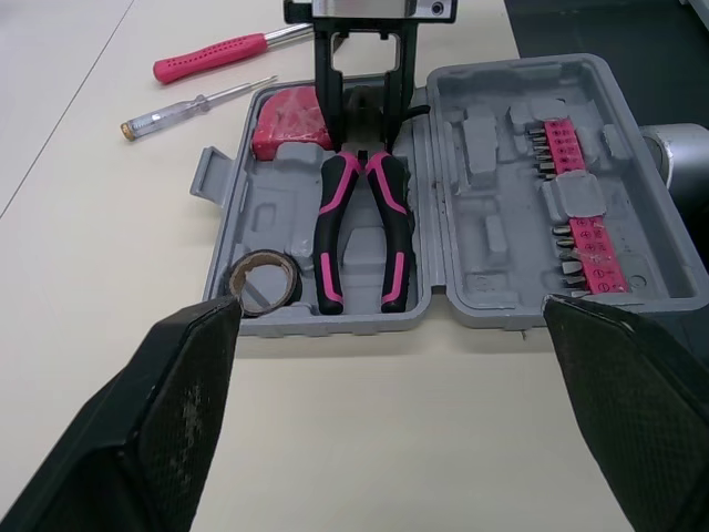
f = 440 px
For the tape measure near (x=290, y=121) and the tape roll near (x=290, y=272), which is farther from the camera?
[A] the tape roll
[B] the tape measure
=> [B] the tape measure
For the pink-handled screwdriver near (x=212, y=58) and the point at (x=297, y=354), which is farther from the camera?
[A] the pink-handled screwdriver near (x=212, y=58)
[B] the point at (x=297, y=354)
=> [A] the pink-handled screwdriver near (x=212, y=58)
For the point at (x=637, y=415) and the point at (x=449, y=252), which is farther from the camera?
[A] the point at (x=637, y=415)
[B] the point at (x=449, y=252)
=> [B] the point at (x=449, y=252)
For the point at (x=504, y=194) and the point at (x=209, y=362), which is farther from the camera?
[A] the point at (x=209, y=362)
[B] the point at (x=504, y=194)
=> [B] the point at (x=504, y=194)
